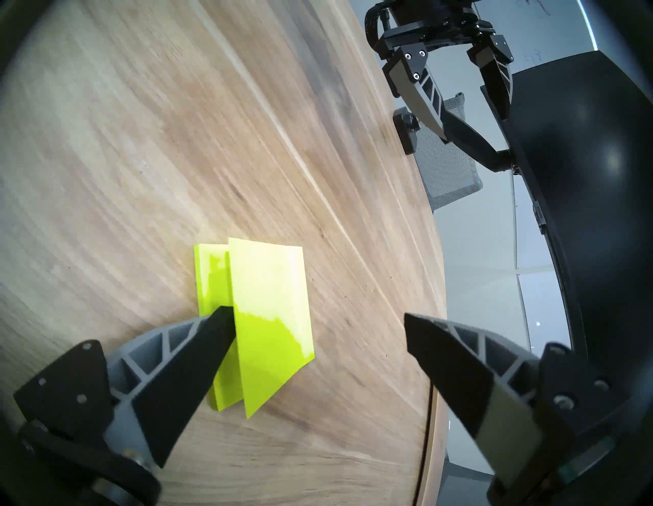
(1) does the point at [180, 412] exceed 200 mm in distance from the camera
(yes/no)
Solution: No
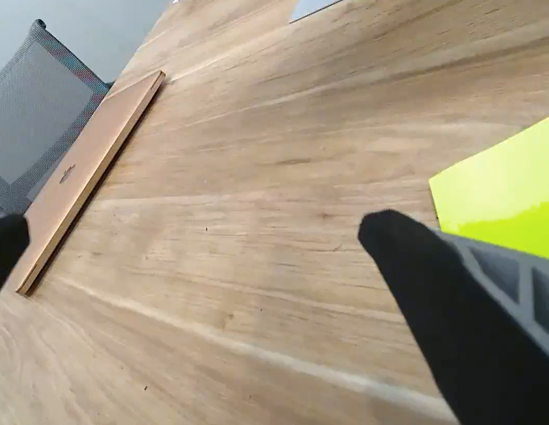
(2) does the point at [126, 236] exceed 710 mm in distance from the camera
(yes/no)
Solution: No
